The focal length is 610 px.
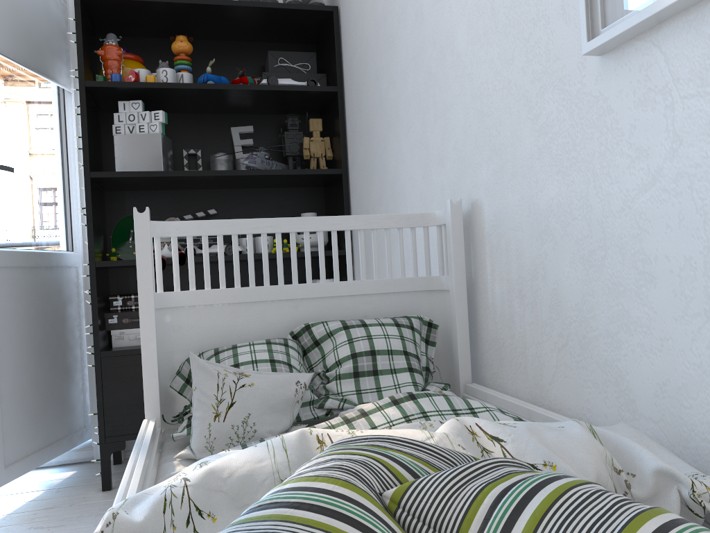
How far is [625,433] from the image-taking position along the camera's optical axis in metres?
0.75

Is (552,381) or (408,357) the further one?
(408,357)

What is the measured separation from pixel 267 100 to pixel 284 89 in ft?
0.48

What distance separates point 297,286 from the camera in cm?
133

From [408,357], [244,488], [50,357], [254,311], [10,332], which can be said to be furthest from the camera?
[50,357]

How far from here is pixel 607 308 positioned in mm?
899

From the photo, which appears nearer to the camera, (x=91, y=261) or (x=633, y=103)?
(x=633, y=103)

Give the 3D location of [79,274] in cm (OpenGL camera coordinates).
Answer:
(-111, -1, -248)

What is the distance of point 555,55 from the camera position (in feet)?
3.24

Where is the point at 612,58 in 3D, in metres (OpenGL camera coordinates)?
(0.36, 0.30, -0.86)

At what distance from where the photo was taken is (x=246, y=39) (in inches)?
99.1

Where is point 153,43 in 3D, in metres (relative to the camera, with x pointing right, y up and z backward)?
(-0.80, 0.90, -2.44)

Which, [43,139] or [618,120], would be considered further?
[43,139]

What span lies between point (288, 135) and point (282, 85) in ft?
0.71

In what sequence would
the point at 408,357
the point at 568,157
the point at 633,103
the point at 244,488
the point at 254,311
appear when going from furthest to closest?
the point at 254,311 > the point at 408,357 > the point at 568,157 > the point at 633,103 > the point at 244,488

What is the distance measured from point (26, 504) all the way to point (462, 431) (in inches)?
73.9

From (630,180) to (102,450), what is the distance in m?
1.88

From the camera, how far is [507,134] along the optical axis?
1151 mm

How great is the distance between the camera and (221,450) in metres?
1.00

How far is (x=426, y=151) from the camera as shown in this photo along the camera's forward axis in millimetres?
1541

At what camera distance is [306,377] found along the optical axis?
1.12 meters

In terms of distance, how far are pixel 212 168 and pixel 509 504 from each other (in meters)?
2.17

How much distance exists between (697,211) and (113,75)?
1937 mm
